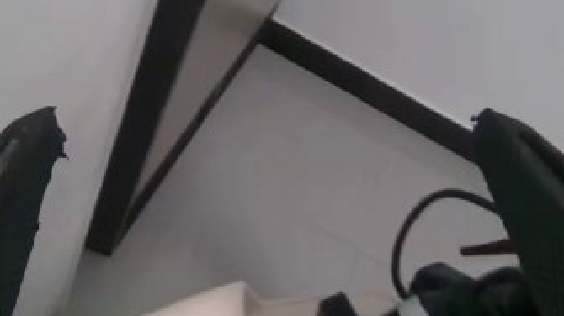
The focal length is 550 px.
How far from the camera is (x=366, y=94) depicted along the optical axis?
54.09 inches

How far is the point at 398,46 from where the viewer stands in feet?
4.48

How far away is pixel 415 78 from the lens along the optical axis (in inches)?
53.67

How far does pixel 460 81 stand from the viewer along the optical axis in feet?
4.51
